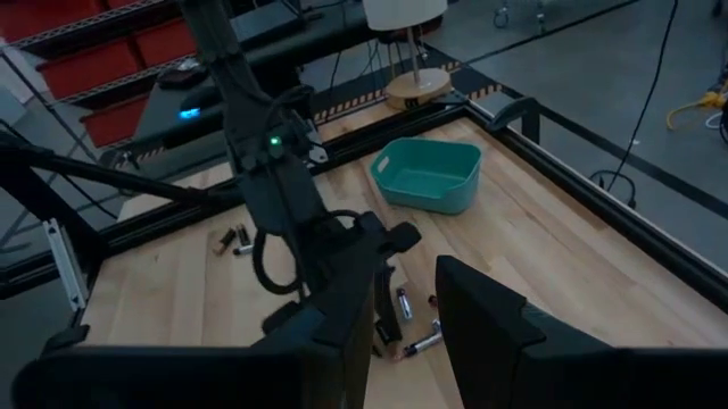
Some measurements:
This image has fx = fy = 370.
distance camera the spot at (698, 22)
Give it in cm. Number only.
250.2
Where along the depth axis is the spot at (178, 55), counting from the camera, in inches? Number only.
88.1
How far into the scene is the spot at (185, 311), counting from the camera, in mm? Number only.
515
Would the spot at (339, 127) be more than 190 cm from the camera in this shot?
no
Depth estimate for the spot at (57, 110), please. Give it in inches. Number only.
90.1
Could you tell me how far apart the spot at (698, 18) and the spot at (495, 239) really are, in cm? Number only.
323.6
